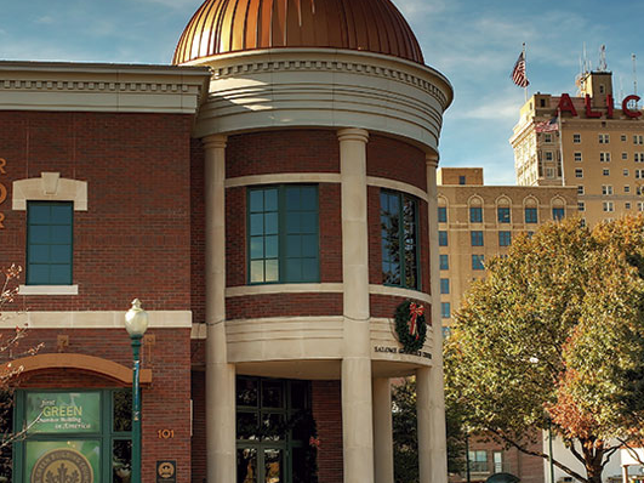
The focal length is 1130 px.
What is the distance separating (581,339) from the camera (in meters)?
35.3

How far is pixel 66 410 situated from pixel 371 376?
7.09 metres

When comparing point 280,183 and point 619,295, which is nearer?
point 280,183

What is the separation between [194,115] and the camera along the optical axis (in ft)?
77.7

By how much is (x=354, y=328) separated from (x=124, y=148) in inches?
238

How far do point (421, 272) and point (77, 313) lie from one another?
8114mm

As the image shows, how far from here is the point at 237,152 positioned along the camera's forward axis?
988 inches

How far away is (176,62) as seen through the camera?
2693 cm

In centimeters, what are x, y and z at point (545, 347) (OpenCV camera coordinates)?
(818, 389, 4100)

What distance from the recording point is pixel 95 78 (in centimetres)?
2307

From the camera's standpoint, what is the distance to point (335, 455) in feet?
90.8

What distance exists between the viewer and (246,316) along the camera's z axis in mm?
24183

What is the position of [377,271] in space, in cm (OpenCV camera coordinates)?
(122, 65, 2467)

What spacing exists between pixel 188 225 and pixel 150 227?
0.75 meters

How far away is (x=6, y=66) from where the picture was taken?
22.8 m

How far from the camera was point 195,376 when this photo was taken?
25546mm

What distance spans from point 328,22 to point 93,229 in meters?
7.17

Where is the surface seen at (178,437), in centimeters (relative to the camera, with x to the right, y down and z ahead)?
(-277, 380, 2196)

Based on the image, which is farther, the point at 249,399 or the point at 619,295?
the point at 619,295

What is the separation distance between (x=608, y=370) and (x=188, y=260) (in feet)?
41.5

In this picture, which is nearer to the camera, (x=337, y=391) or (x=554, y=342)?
(x=337, y=391)

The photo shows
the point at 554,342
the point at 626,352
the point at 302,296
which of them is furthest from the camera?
the point at 554,342

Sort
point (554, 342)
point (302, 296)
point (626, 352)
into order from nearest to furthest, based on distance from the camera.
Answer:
1. point (302, 296)
2. point (626, 352)
3. point (554, 342)
